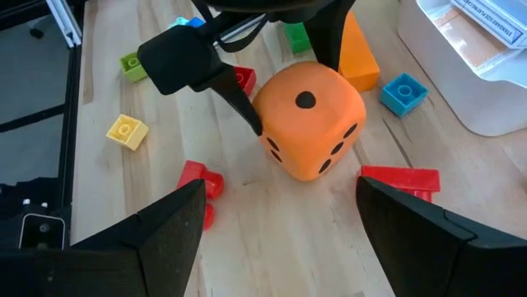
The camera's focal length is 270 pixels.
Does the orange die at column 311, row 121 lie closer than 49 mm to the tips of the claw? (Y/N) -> N.
